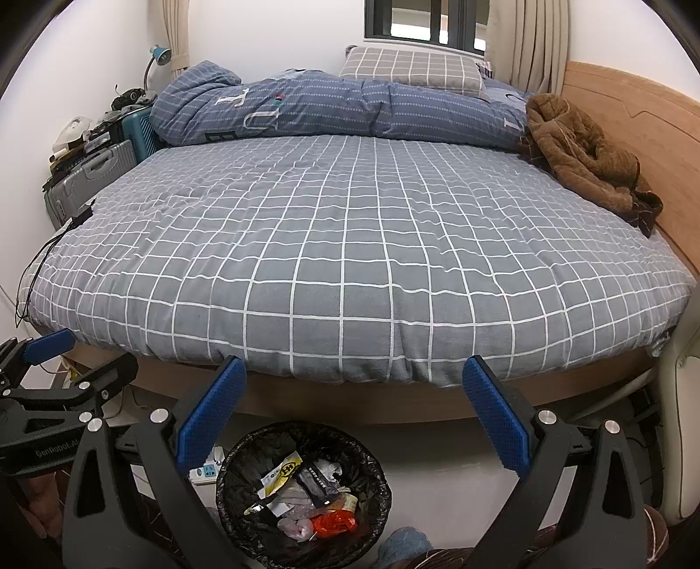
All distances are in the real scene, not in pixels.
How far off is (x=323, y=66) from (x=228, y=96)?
1.815 feet

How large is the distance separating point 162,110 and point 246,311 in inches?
47.07

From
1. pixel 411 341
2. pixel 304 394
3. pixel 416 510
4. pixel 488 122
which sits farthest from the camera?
pixel 488 122

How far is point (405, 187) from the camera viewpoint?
0.483 metres

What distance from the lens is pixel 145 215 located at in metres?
0.416

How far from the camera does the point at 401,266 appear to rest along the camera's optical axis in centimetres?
29.7

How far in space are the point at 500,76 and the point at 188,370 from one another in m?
1.678

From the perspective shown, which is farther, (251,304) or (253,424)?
(253,424)

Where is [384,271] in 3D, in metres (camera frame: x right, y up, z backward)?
(0.030, 0.015, -0.288)

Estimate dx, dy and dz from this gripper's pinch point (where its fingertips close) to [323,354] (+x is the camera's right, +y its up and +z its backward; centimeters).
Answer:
(-3.3, -2.9, -12.2)

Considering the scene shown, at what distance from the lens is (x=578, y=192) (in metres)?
0.576

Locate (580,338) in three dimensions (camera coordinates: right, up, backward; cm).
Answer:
(28.9, -6.8, -25.3)

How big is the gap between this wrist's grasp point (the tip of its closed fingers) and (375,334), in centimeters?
12.8

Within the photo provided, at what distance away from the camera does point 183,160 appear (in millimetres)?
740

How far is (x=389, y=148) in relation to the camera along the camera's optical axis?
29.91 inches

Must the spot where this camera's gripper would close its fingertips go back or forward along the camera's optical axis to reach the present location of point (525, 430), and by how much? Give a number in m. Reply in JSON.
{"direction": "back", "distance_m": 0.069}

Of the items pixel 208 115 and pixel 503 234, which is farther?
pixel 208 115

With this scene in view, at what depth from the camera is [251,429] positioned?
619mm

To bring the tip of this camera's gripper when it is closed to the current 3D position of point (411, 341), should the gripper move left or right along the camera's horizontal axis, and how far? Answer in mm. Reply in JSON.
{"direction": "right", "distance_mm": 53}

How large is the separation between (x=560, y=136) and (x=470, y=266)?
2.576ft

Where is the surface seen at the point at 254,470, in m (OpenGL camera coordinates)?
(-0.199, -0.363, -0.409)

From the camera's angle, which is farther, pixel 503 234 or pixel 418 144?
pixel 418 144

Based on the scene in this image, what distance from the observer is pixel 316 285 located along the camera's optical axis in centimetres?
27.2

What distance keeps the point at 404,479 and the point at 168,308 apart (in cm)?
63.3

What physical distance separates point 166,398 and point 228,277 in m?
0.698

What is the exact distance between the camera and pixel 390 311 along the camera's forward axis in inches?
10.36

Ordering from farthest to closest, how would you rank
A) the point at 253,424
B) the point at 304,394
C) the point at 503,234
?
the point at 253,424
the point at 503,234
the point at 304,394
